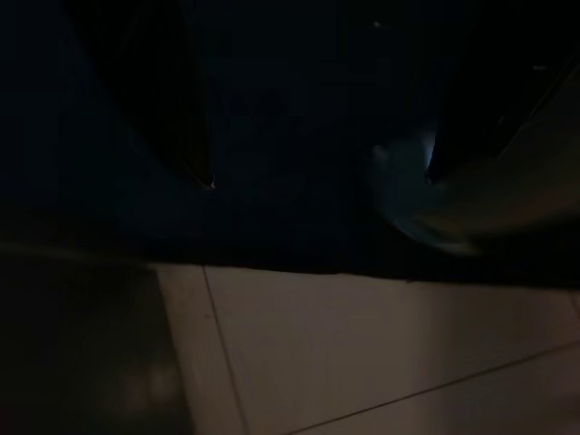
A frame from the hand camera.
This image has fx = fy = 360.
Prompt: What's the depth of the point at <539, 68> in this frame? (in cm)
Response: 6.5 cm

